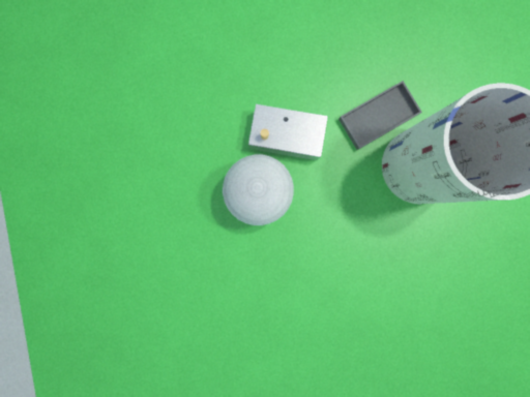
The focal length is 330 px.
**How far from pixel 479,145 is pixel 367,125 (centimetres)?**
10

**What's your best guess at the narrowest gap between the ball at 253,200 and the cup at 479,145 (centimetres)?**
10

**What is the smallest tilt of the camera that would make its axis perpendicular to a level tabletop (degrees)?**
2

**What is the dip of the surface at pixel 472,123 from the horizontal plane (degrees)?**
90

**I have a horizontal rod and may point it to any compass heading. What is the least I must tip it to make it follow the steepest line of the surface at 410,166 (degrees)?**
90

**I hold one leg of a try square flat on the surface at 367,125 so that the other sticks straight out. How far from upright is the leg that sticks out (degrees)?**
0

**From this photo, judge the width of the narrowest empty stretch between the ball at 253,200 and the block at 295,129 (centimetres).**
1

